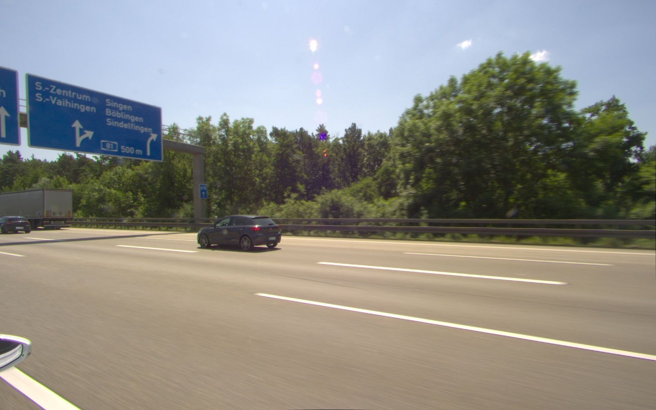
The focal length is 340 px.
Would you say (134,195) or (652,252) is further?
(134,195)

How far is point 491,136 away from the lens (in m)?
21.3

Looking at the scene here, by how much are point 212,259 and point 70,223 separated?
32.6 m

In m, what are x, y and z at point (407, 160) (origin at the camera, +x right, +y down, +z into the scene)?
(5.63, -3.44, 23.84)

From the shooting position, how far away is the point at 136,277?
7922 millimetres

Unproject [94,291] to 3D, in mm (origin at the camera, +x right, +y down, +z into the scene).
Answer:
(-4595, 1507, 6580)

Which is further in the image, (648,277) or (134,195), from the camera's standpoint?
(134,195)

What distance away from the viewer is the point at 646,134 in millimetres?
43711

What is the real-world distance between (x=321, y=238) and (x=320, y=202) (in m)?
8.63

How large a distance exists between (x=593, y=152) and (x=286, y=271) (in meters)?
21.3

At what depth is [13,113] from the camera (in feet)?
64.1

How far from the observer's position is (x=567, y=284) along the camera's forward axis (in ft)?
23.0

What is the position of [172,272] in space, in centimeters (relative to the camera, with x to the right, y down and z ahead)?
(-407, 152, 871)

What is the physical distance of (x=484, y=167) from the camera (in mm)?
20296

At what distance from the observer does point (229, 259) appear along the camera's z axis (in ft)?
36.2

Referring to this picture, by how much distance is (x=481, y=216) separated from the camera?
20.7m

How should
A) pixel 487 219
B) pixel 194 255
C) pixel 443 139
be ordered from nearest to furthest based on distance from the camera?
1. pixel 194 255
2. pixel 487 219
3. pixel 443 139

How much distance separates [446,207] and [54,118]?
85.1 feet

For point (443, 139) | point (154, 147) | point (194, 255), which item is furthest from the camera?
point (154, 147)

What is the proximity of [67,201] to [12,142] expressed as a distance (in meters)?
17.2

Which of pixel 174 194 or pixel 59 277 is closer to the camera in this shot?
pixel 59 277

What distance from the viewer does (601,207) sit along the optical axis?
18694 mm

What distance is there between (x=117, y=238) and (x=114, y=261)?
10953 millimetres
